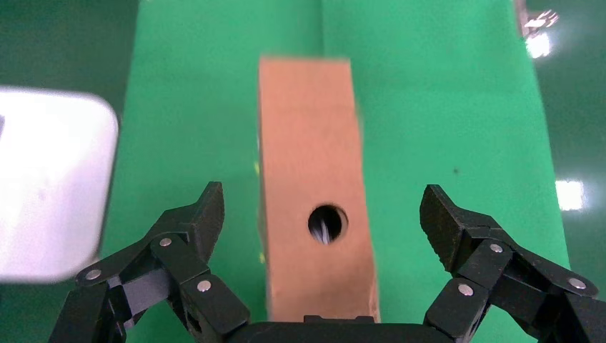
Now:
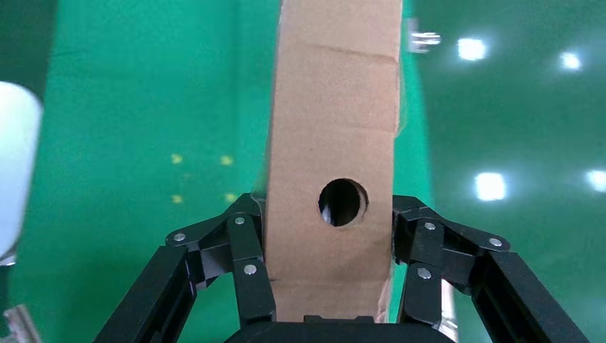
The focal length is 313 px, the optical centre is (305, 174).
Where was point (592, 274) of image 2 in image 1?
out of view
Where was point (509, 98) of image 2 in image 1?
out of view
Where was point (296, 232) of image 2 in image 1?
moved
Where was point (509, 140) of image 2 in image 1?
out of view
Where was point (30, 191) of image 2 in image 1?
[112, 197]
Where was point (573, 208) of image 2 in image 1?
out of view
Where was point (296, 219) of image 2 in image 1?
moved
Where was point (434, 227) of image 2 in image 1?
on the gripper
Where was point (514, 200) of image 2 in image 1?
out of view
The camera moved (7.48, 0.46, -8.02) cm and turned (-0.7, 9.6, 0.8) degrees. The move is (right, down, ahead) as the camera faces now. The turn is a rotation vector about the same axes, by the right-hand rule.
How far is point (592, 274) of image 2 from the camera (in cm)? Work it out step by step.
In image 1: out of view, so can't triangulate
Depth by eye ~ 56.8 cm
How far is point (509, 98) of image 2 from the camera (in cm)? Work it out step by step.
In image 1: out of view, so can't triangulate
Depth by eye ~ 62.5 cm
